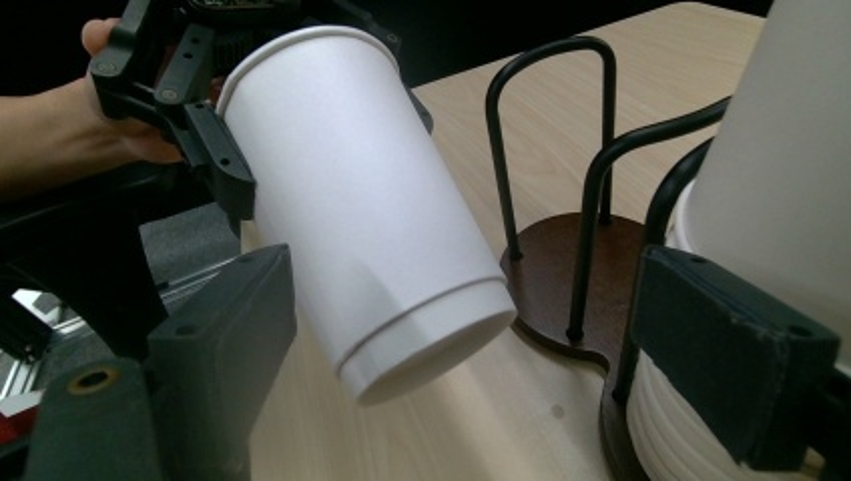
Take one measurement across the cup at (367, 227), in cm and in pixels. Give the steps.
Real size ≈ 12.1 cm
Endpoints: (274, 41), (440, 373)
Size in pixels = sqrt((440 - 274)^2 + (373 - 41)^2) = 371 px
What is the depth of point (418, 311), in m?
0.12
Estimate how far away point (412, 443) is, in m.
0.21
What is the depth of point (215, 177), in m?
0.15
